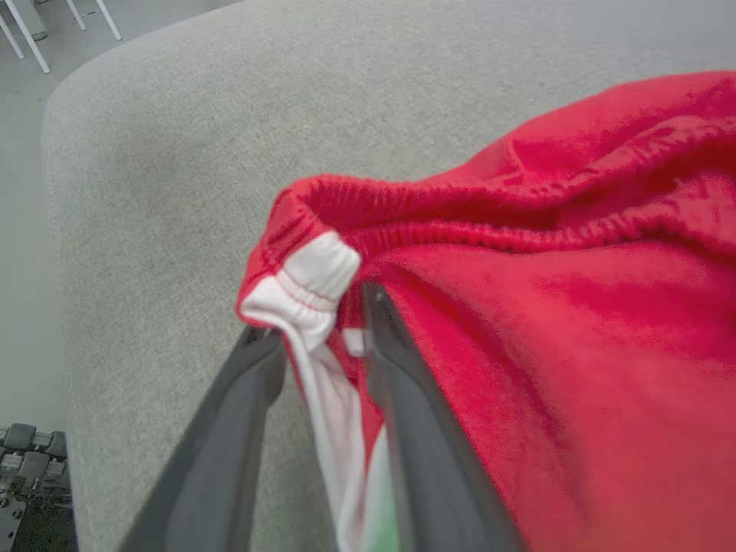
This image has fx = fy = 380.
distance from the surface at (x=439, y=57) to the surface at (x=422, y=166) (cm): 9.9
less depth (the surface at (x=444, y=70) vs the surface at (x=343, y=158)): surface at (x=343, y=158)
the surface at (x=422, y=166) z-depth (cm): 15.7
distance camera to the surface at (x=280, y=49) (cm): 23.4
